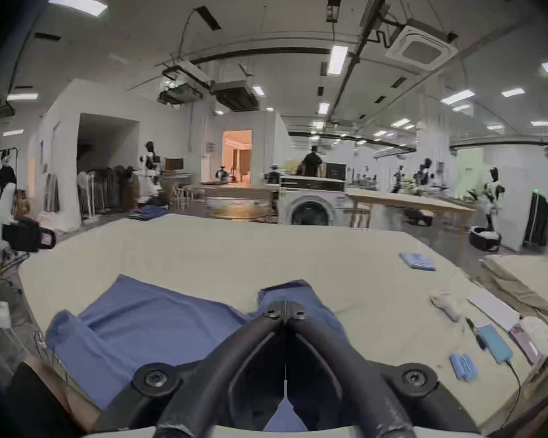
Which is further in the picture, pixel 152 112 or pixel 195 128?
pixel 195 128

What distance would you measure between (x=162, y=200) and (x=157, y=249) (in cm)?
344.2

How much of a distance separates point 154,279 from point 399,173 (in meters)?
7.01

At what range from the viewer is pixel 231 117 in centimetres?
600.2

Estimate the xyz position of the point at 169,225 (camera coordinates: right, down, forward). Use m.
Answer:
(-0.623, 0.037, 1.003)

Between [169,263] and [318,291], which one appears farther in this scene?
[169,263]

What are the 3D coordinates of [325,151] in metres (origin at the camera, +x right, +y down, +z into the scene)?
(2.358, -3.136, 8.064)

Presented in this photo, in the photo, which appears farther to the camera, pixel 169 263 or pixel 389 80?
pixel 389 80

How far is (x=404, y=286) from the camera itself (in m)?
0.48

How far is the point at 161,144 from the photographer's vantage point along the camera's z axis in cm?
467.0

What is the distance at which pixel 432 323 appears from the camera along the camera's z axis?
0.998 feet

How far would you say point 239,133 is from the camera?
20.399 feet

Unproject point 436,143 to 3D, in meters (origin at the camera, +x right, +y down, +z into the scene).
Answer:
(5.406, -2.584, 4.349)

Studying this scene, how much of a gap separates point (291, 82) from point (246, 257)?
8.88 meters

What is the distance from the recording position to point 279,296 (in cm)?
42.8

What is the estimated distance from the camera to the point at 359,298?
17.66 inches

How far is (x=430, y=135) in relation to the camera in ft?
14.35

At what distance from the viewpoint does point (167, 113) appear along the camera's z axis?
15.315 ft

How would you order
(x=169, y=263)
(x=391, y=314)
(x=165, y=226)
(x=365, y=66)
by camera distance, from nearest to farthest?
(x=391, y=314) < (x=169, y=263) < (x=165, y=226) < (x=365, y=66)

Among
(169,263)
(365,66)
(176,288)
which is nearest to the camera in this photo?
(176,288)

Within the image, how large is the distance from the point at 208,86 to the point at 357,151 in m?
6.47

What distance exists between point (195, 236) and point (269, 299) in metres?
0.60

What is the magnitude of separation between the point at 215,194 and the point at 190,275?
1.41 meters
